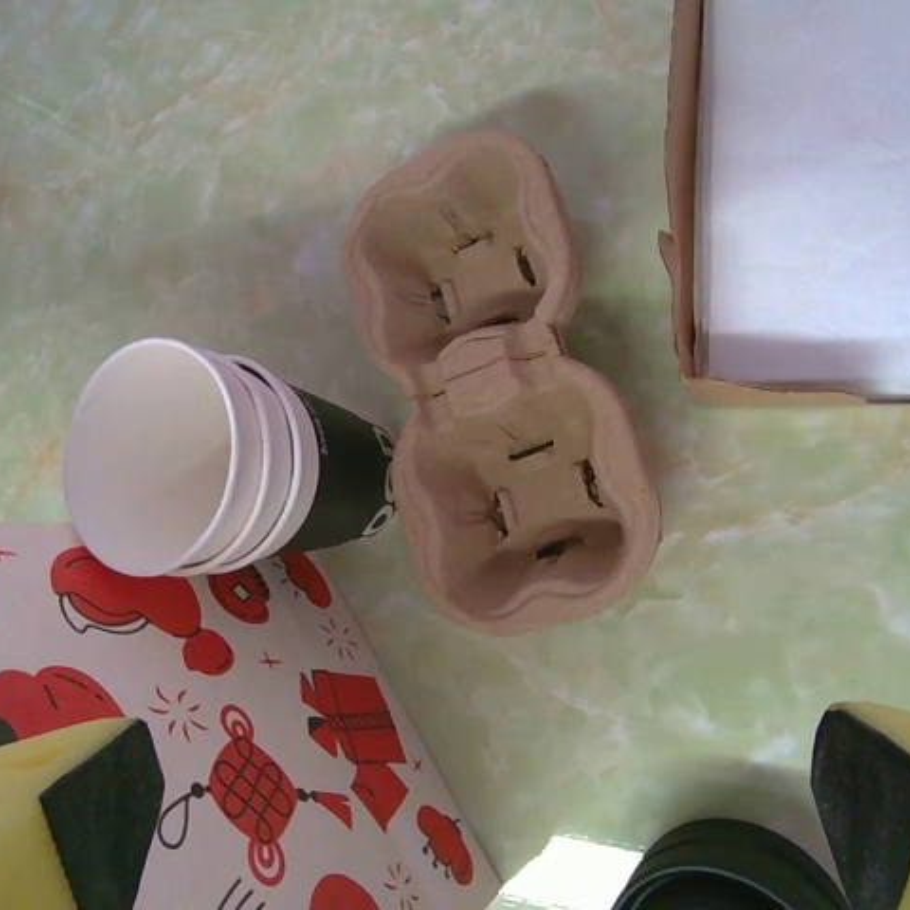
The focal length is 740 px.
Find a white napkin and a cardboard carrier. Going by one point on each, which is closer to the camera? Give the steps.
White napkin: at (886, 184), depth ≈ 28.0 cm
Cardboard carrier: at (527, 501), depth ≈ 33.7 cm
Comparison: 28.0 < 33.7
Closer to the camera: white napkin
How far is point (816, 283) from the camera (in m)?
0.286
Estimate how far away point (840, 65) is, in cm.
29.1
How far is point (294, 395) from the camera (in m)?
0.303
